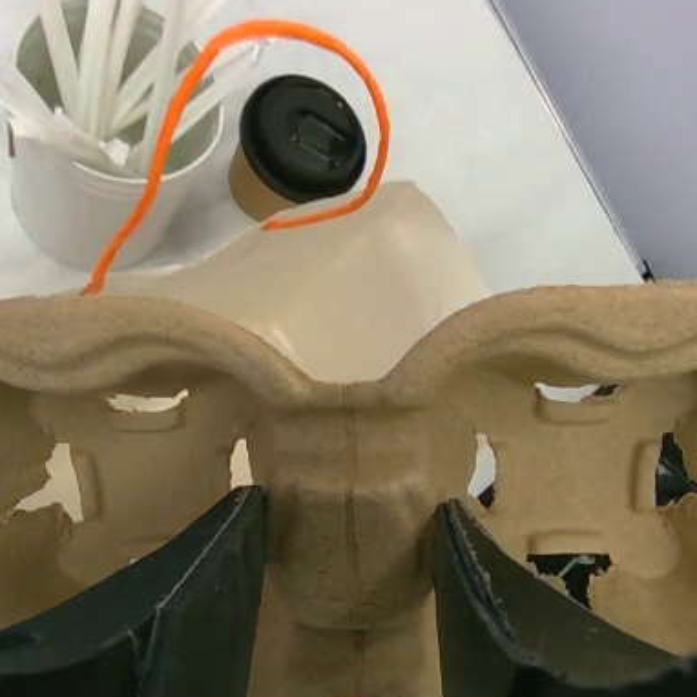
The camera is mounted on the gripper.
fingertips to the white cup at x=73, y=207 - 334 millimetres.
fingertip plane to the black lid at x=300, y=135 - 362 millimetres.
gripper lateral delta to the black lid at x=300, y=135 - 48 millimetres to the left.
